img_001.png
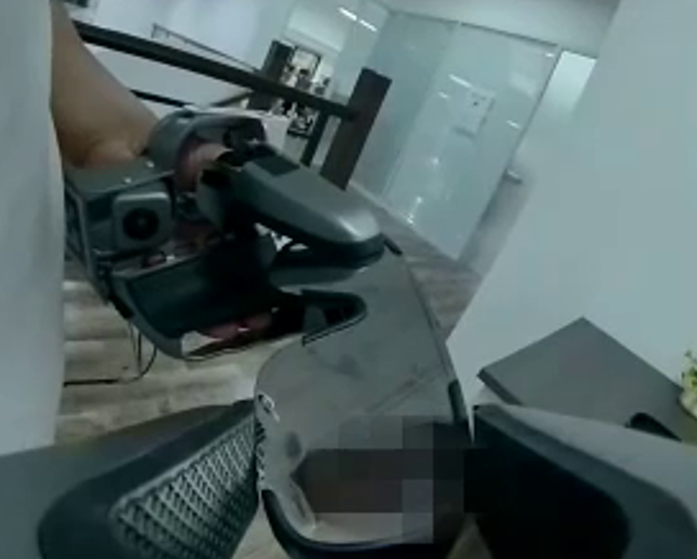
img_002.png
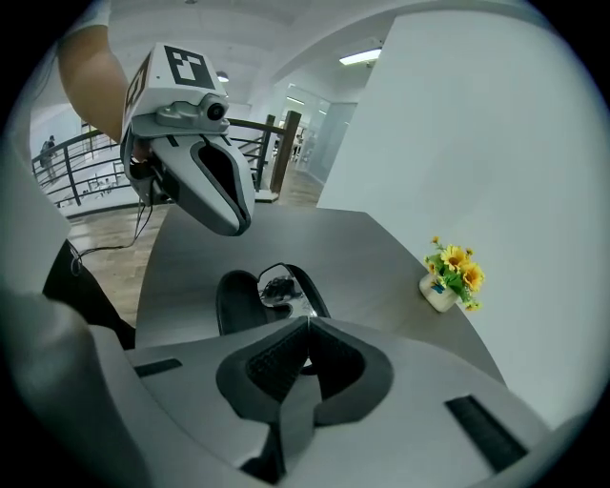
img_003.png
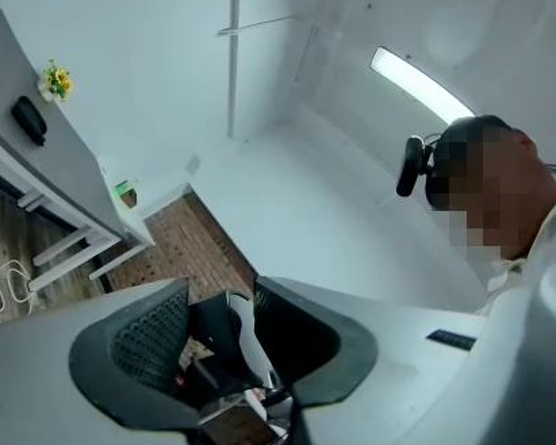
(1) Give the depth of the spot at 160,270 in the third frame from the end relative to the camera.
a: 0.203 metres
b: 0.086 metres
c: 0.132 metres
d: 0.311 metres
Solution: a: 0.203 metres
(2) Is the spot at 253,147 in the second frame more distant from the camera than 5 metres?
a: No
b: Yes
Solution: a: No
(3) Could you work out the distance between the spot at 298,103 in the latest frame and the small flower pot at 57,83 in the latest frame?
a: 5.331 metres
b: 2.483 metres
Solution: b: 2.483 metres
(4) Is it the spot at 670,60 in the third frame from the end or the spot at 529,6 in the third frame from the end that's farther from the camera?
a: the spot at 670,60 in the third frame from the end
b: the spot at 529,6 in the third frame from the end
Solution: b: the spot at 529,6 in the third frame from the end
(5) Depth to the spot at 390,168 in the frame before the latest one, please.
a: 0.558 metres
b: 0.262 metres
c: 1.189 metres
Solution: a: 0.558 metres
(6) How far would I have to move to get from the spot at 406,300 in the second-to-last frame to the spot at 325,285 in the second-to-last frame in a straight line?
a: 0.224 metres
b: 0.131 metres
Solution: a: 0.224 metres
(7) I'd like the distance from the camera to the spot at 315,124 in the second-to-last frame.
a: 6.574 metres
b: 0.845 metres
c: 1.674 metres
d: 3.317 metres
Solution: d: 3.317 metres
